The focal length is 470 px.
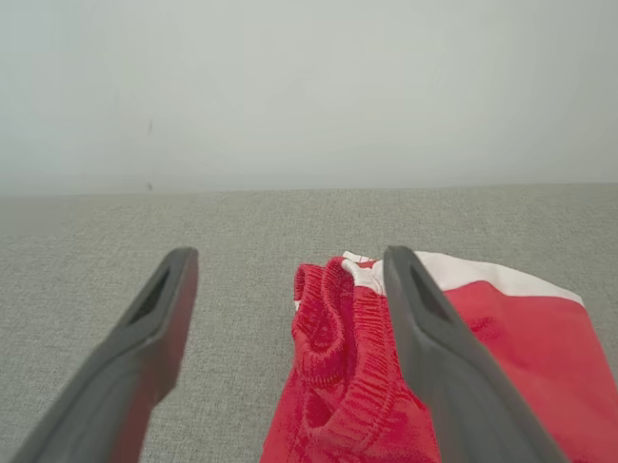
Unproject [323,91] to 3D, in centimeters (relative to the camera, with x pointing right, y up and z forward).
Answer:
(1.6, 15.7, 51.7)

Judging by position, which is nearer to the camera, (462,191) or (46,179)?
(462,191)

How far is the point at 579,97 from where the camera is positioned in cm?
49.5

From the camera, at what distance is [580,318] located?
25.4 centimetres

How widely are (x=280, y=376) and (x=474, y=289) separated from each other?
11.5 cm

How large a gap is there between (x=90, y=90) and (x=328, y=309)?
453 millimetres

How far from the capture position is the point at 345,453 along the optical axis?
0.197 metres

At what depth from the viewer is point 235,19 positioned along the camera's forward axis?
1.564 feet

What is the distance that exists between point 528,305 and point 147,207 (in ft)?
1.031

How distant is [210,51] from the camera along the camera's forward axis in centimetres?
50.0

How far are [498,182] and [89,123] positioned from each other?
509mm

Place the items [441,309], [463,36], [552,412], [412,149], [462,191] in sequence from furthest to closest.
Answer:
[412,149] → [463,36] → [462,191] → [552,412] → [441,309]

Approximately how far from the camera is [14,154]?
1.991ft

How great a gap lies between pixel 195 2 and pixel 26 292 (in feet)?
1.068

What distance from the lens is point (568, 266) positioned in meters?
0.322

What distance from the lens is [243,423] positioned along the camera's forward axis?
0.240 metres

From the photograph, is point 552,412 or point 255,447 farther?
point 255,447

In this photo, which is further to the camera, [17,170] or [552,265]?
[17,170]

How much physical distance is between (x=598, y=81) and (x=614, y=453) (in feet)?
1.410

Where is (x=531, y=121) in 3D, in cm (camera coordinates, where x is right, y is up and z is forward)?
(24.8, 12.3, 51.6)

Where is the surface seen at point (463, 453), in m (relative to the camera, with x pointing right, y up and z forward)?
(0.022, -0.031, 0.067)

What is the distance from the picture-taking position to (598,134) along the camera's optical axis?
519mm

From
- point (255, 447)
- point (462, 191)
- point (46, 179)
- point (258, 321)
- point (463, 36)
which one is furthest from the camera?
point (46, 179)
